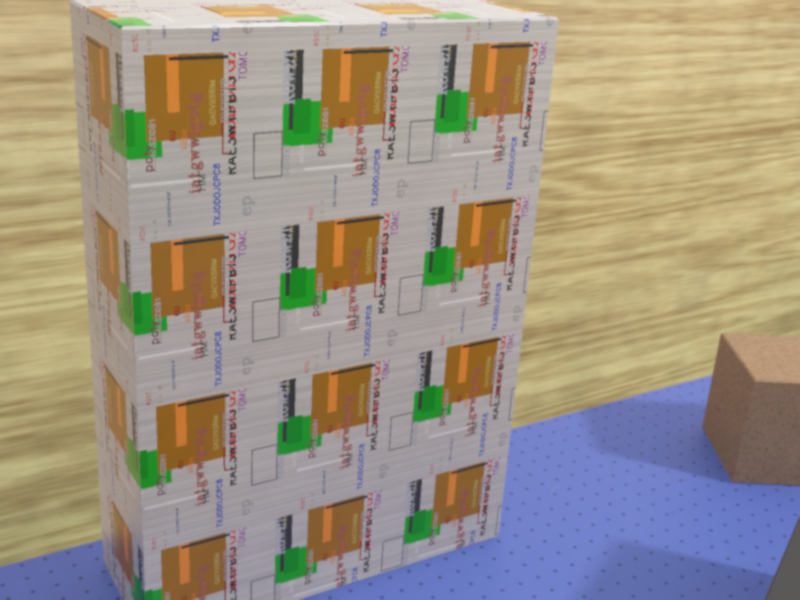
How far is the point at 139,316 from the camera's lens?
0.34 meters

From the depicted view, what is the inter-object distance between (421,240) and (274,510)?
0.12 metres

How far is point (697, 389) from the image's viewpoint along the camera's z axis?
0.62m

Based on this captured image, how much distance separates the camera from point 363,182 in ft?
1.19

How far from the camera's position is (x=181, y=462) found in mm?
366

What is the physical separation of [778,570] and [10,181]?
53.5 centimetres

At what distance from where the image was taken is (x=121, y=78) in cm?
30.8

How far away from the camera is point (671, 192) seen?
1017mm

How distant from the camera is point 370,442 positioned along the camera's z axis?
0.41m

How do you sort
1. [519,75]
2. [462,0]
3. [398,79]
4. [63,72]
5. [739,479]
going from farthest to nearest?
[63,72] → [739,479] → [462,0] → [519,75] → [398,79]

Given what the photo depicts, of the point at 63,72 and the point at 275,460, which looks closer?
the point at 275,460

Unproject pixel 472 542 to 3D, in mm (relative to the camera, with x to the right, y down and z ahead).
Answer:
(32, 107, 460)

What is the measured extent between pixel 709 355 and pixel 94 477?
2.221 feet

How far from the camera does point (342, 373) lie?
1.272 feet

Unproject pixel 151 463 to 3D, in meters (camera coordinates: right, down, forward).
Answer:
(-0.086, 0.057, 0.359)

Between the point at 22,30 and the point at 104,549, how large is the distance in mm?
371

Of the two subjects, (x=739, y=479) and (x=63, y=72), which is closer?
(x=739, y=479)

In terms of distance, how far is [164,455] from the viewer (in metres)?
0.36

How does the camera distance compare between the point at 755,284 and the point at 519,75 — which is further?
the point at 755,284

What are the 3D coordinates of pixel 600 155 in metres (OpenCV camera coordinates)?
(0.183, -0.132, 0.950)

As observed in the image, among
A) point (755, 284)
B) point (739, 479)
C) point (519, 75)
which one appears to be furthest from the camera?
point (755, 284)

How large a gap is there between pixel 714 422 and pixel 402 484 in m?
0.21

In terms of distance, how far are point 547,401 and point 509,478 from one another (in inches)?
20.83
